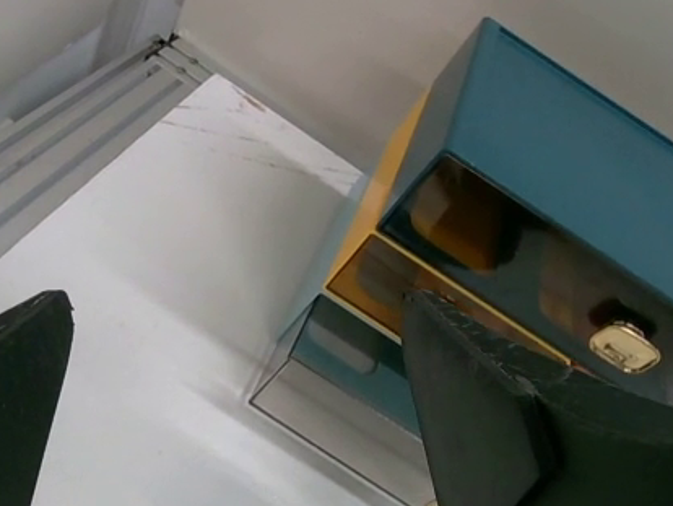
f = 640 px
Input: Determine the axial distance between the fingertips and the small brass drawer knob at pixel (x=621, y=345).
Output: 107 mm
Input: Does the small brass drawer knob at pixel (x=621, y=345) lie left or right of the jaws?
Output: Right
